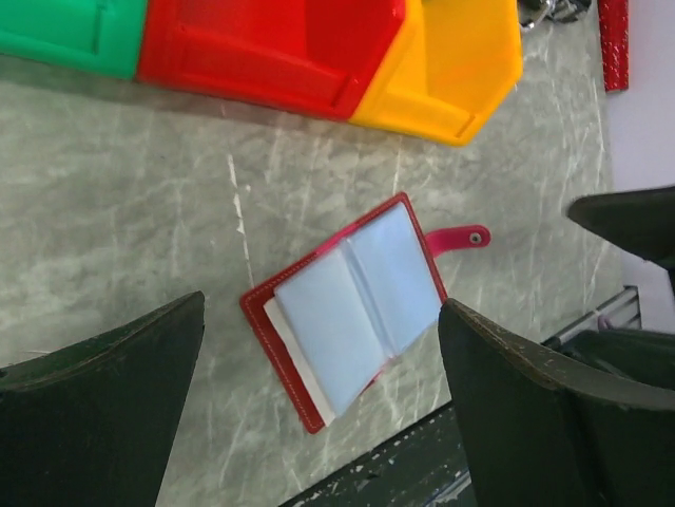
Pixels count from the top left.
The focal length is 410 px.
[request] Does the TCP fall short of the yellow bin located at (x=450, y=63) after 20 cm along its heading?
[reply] Yes.
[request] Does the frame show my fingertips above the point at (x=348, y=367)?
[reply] Yes.
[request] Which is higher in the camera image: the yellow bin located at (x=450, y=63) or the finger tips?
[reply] The yellow bin located at (x=450, y=63).
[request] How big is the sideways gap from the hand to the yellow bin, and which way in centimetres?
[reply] 9.3 cm right.
